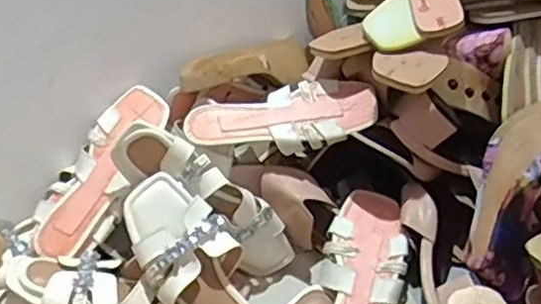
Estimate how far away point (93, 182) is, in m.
0.779
